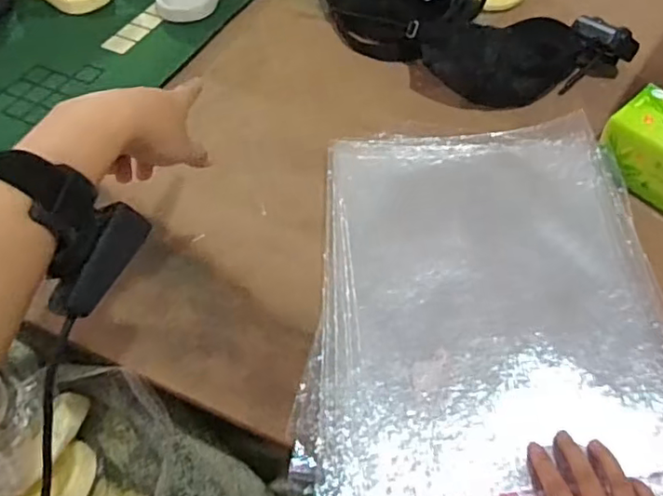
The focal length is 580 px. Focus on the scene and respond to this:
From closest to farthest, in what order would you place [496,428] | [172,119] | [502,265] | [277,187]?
1. [172,119]
2. [496,428]
3. [502,265]
4. [277,187]

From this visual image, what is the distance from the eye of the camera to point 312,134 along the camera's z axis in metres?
0.69

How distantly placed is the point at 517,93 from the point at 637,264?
0.26 metres

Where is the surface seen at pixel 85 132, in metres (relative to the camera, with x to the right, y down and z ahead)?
(-0.141, -0.069, 0.344)

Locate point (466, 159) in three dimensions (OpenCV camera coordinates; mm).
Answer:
(154, -102, 643)

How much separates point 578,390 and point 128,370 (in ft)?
1.28

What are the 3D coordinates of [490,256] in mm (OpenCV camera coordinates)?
(161, 6, 581)

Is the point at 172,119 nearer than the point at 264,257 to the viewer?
Yes

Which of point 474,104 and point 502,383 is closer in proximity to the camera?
point 502,383

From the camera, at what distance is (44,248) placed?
0.32 meters

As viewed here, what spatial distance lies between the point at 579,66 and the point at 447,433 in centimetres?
49.6

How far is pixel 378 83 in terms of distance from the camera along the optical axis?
2.403 feet

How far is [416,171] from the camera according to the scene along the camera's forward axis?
0.64 meters

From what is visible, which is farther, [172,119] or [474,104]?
[474,104]

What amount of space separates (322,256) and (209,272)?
0.12 m

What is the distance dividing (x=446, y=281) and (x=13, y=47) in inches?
25.34

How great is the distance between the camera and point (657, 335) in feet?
1.71

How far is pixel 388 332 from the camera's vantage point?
54.8 centimetres

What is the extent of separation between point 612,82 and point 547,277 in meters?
0.33

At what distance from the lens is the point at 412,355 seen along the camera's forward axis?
0.54 metres

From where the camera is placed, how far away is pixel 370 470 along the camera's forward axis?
19.30 inches

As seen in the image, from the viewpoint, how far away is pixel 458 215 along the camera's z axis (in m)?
0.60

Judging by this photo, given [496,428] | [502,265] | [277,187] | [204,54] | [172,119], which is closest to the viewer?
[172,119]
